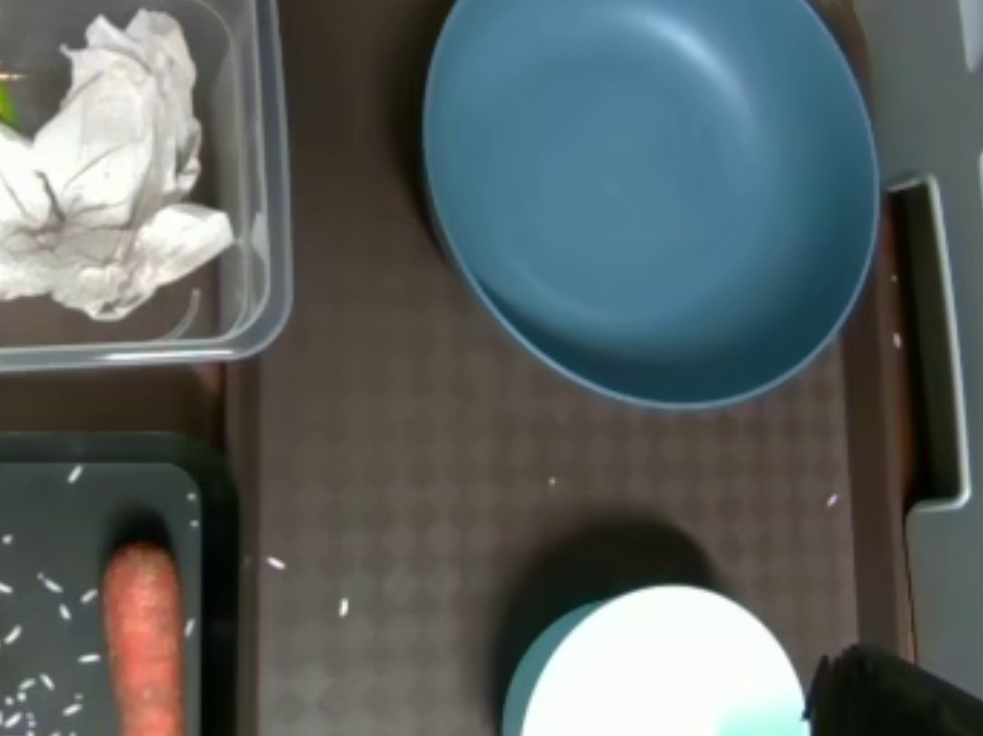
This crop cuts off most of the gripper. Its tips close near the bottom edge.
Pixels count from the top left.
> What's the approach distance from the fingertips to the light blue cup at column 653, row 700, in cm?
About 22.0 cm.
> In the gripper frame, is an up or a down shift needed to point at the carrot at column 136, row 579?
In gripper coordinates, the vertical direction toward the carrot at column 136, row 579 is down.
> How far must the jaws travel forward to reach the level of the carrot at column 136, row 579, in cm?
Close to 18.9 cm.
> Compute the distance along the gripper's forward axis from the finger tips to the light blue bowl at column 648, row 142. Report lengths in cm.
Something like 35.5 cm.
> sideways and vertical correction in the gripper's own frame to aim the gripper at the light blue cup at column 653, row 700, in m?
Go 0.117 m to the right and 0.224 m down.
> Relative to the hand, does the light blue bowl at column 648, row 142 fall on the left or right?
Right!
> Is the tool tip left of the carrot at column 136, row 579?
Nope.
